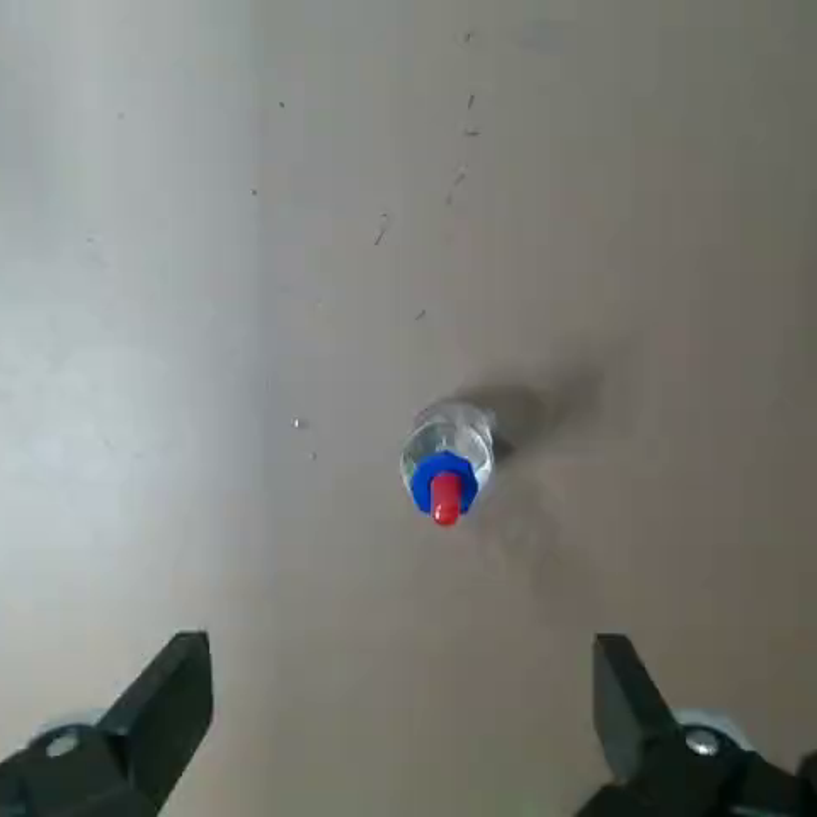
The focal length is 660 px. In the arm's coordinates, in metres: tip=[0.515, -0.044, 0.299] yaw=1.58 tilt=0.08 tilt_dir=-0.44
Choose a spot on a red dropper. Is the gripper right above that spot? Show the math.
Red dropper: at (446, 489)
Going straight down, the gripper lands at: (445, 423)
Gap right in the image ≈ 0.003 m
Gap up in the image ≈ -0.021 m
Image right, in the arm's axes = (cos(yaw), sin(yaw)) = (cos(1.58), sin(1.58)) = (-0.009, 1.000)
Image up, in the arm's axes = (-sin(yaw), cos(yaw)) = (-1.000, -0.009)
Move = gap right · image right + gap up · image up = 0.003 · (-0.009, 1.000) + (-0.021) · (-1.000, -0.009) = (0.021, 0.003) m
Target = tip + move = (0.515, -0.044) + (0.021, 0.003) = (0.536, -0.041) m
Length of the move = √(0.021² + 0.003²) = 0.021 m
Lined up (within 0.02 m)? 0.021 ≥ 0.02, so no
